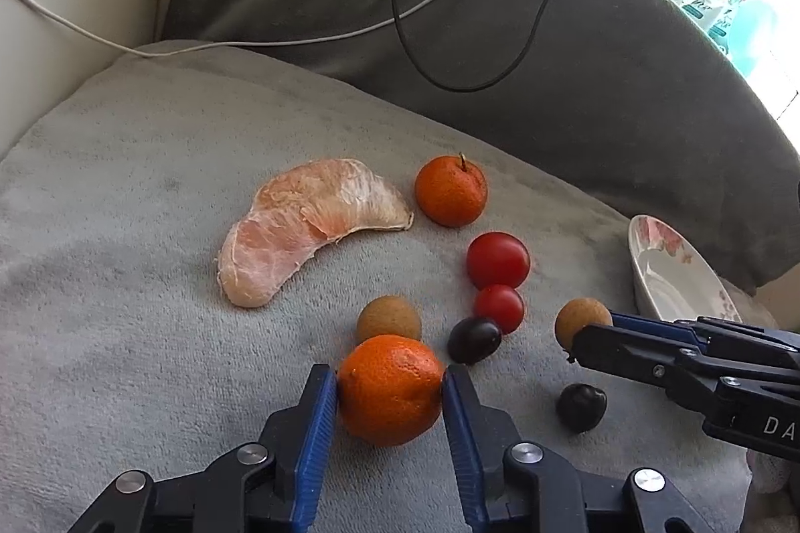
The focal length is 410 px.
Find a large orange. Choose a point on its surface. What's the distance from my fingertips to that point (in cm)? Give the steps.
Where the fingertips would meet: at (388, 378), depth: about 13.1 cm
Large orange: at (391, 376), depth: about 11.7 cm
Ahead = object depth - fingertip depth = 11.7 - 13.1 = -1.4 cm
Right of the fingertips: about 0.1 cm
Down from the fingertips: about -0.4 cm
Distance = sqrt(ahead^2 + right^2 + down^2) = sqrt((-1.4)^2 + 0.1^2 + (-0.4)^2) = 1.5 cm
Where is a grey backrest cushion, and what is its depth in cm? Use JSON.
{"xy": [622, 102], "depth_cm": 28.9}
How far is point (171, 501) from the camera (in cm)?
6.5
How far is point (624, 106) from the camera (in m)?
0.292
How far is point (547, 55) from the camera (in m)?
0.270
